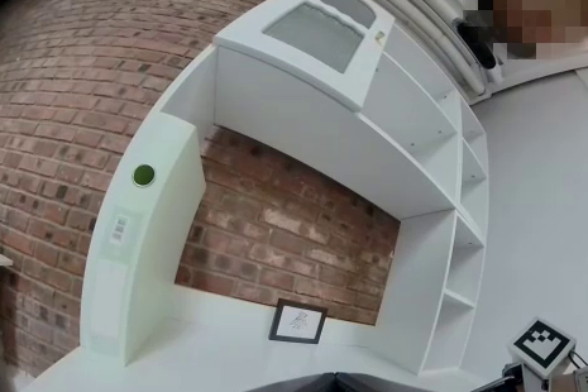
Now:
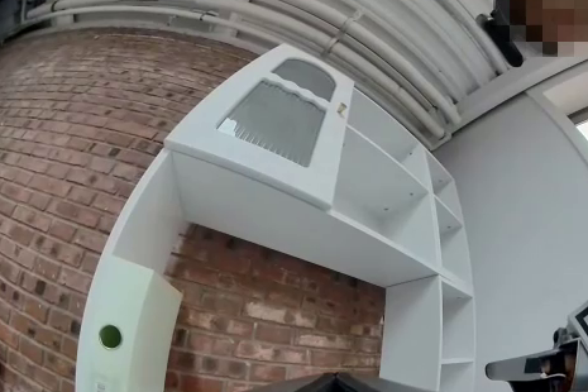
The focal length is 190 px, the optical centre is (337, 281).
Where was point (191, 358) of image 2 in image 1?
[205, 255]
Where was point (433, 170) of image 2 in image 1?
[465, 117]
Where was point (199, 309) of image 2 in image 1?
[218, 208]
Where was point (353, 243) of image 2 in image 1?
[376, 155]
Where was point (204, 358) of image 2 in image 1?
[218, 256]
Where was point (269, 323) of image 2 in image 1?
[284, 231]
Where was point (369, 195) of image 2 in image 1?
[397, 126]
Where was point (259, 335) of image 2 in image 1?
[273, 242]
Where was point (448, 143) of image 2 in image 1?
[486, 101]
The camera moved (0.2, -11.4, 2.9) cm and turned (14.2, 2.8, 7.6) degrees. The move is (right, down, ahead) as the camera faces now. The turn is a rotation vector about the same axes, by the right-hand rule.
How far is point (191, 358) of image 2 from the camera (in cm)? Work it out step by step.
Match in image 1: (205, 255)
Lens distortion: too large to triangulate
Estimated depth ~ 41.3 cm
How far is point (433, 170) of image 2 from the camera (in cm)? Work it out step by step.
Match in image 1: (465, 117)
Lens distortion: too large to triangulate
Estimated depth ~ 85.2 cm
